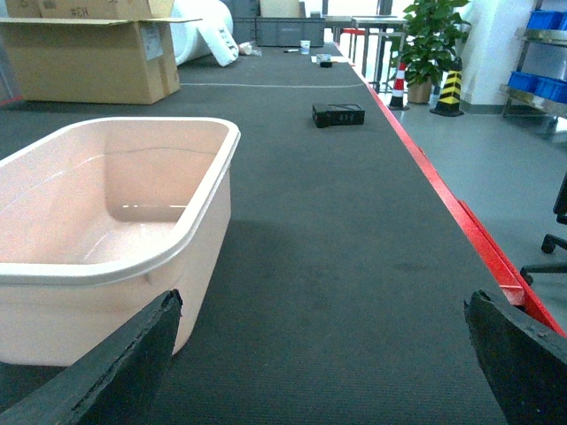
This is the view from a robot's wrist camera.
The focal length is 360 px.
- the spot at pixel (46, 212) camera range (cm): 41
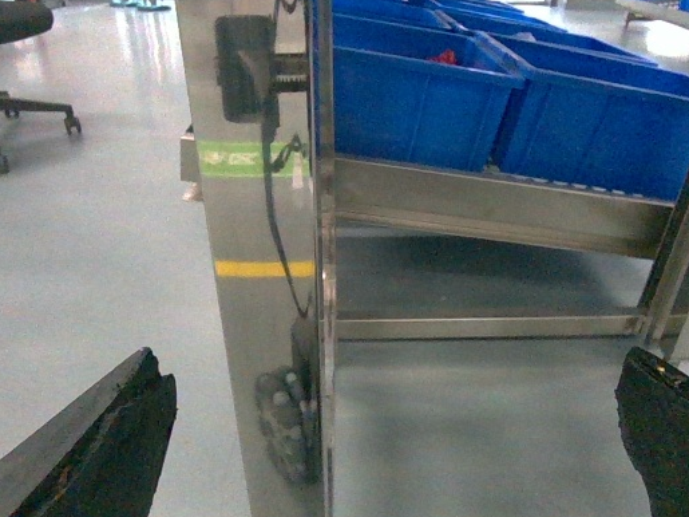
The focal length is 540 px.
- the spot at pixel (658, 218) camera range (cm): 89
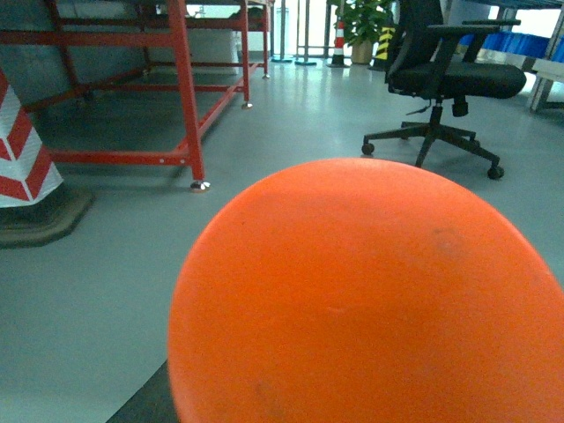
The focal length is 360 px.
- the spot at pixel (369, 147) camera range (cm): 183
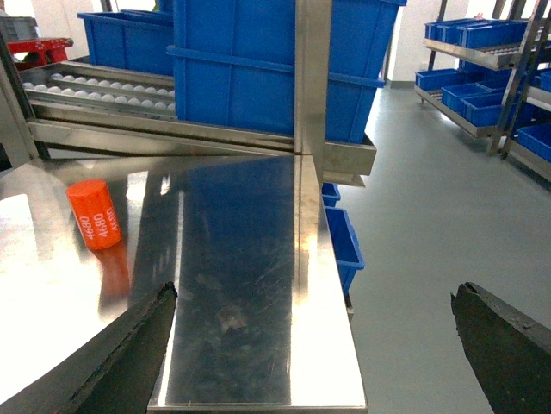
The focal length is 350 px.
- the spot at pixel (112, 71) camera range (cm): 114
